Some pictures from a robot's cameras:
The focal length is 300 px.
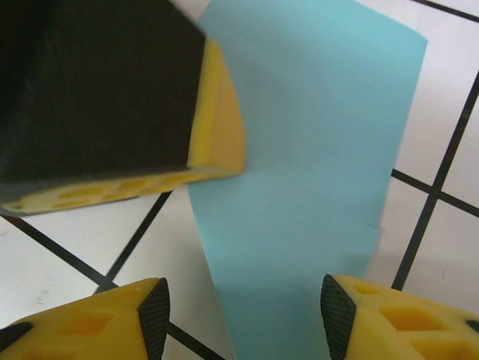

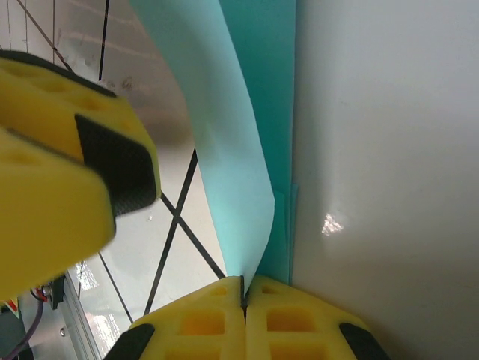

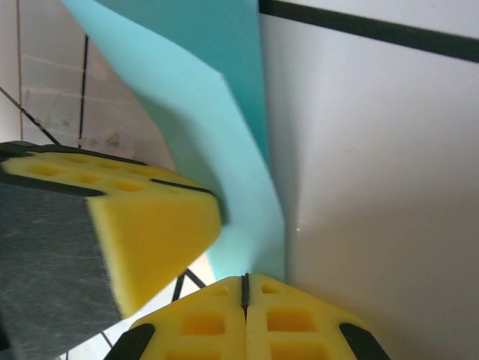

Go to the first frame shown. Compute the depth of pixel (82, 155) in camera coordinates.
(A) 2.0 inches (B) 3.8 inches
(A) 2.0 inches
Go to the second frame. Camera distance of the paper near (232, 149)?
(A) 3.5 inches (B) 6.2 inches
(A) 3.5 inches
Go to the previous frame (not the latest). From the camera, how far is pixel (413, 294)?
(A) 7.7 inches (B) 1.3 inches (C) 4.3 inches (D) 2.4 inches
(D) 2.4 inches
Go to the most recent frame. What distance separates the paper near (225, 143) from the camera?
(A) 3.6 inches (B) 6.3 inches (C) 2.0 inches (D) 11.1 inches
(A) 3.6 inches
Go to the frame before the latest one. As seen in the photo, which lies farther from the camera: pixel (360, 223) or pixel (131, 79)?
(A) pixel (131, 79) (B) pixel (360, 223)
(A) pixel (131, 79)
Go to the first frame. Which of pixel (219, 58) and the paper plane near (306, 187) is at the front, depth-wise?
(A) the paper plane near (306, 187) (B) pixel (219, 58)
(B) pixel (219, 58)
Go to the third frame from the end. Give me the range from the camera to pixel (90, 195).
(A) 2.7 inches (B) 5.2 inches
(A) 2.7 inches
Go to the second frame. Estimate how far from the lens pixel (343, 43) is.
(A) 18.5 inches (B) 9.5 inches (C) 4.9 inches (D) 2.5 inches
(D) 2.5 inches
